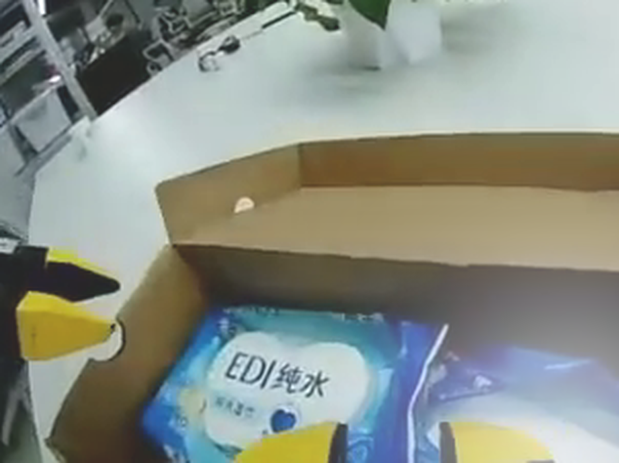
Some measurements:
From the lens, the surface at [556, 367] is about 5.1 inches away.
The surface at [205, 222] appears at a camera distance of 11.7 inches.
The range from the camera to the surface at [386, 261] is 7.1 inches.
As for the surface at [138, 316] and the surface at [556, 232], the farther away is the surface at [138, 316].
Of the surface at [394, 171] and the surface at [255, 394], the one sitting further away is the surface at [394, 171].
